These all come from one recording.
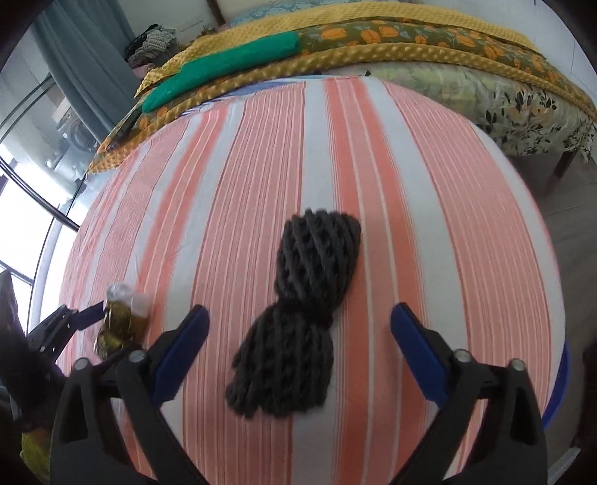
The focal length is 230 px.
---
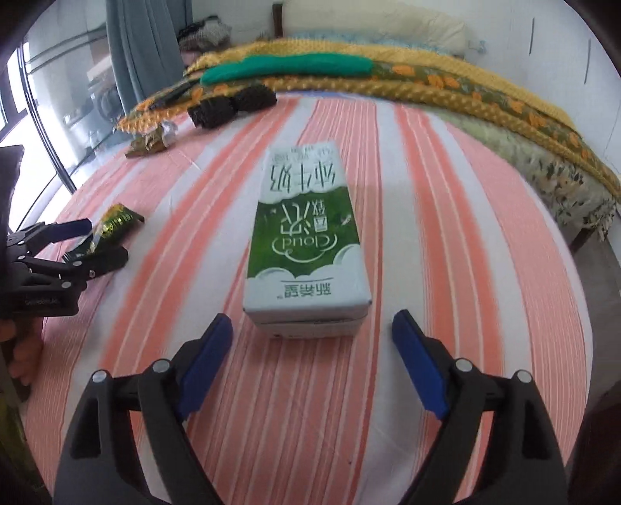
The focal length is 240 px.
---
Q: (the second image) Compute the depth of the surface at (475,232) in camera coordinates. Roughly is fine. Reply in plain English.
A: Looking through the camera, the surface at (475,232) is about 15 centimeters away.
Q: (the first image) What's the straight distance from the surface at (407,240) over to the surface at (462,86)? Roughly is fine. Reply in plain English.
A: Straight-line distance, the surface at (407,240) to the surface at (462,86): 45 centimeters.
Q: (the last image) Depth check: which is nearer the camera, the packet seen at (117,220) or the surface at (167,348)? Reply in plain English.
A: Of the surface at (167,348) and the packet seen at (117,220), the one nearer the lens is the surface at (167,348).
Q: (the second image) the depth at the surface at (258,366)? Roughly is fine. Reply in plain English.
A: The range from the camera to the surface at (258,366) is 11 centimeters.
